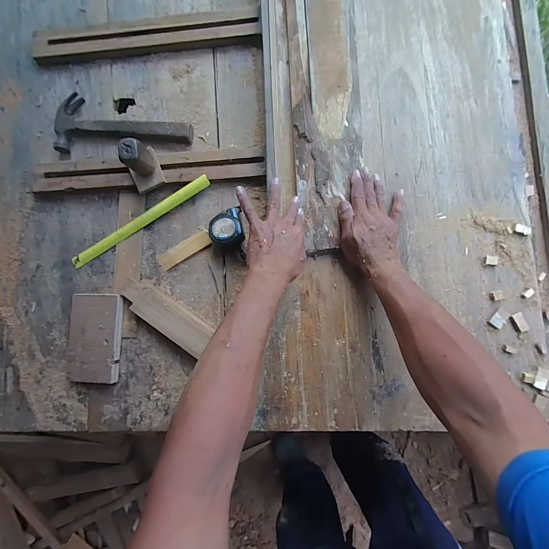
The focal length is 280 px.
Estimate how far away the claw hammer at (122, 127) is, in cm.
52.3
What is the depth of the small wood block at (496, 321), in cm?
45.1
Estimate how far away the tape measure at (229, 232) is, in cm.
48.4
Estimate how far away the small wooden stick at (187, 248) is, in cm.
50.3
